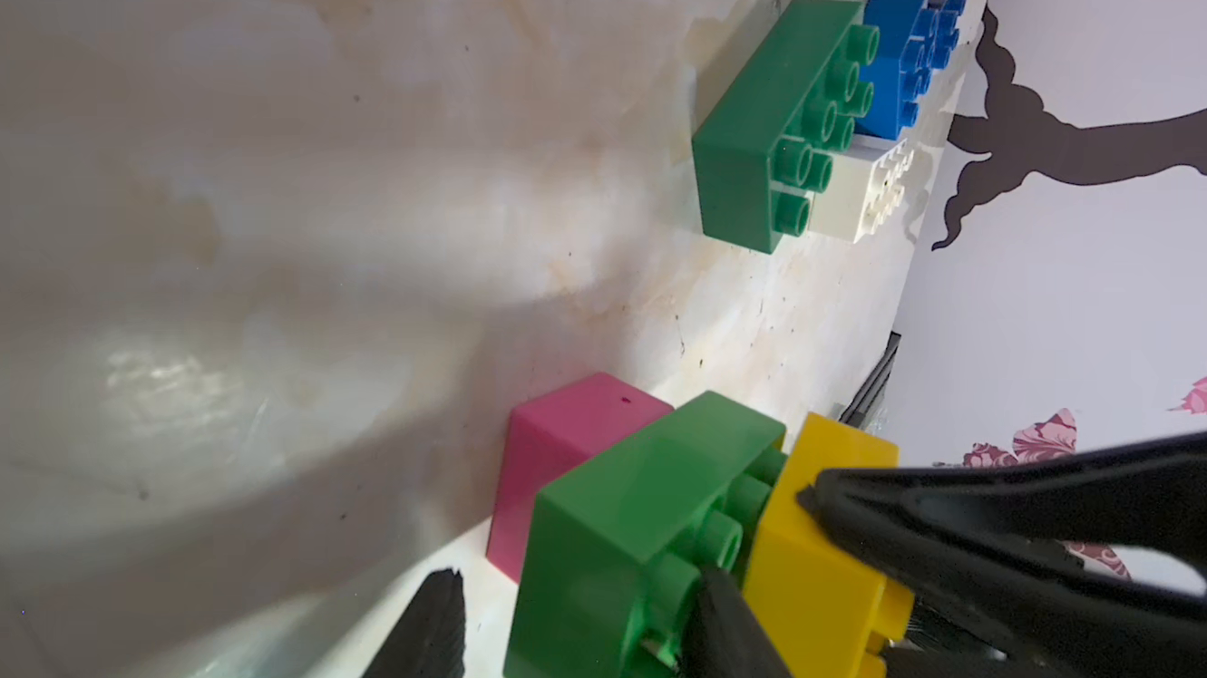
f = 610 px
### Suppose the yellow brick seen at [830, 611] were placed in the green brick seen at [788, 112]'s spot. Would it appear smaller in the camera image than it does now?
Yes

### Scrolling through this picture from its lower end, which of the green brick seen at [788, 112] or the yellow brick seen at [830, 611] do you come across first?
The yellow brick

### If the image is covered over from the bottom upward, is the small pink brick seen at [582, 418] hidden before the green brick seen at [788, 112]?
Yes

### Which direction, right or left in the image, do you nudge the small pink brick seen at [582, 418] to move it nearer the yellow brick seen at [830, 611]?
Right

### Which way does the yellow brick seen at [830, 611] slide in the picture if it's pulled away from the small pink brick seen at [582, 418], right or left?
Right

### In OpenGL-style texture coordinates with v = 0 at the bottom of the image, which has the greater v, the small pink brick seen at [582, 418] or the yellow brick seen at [830, 611]?
The small pink brick

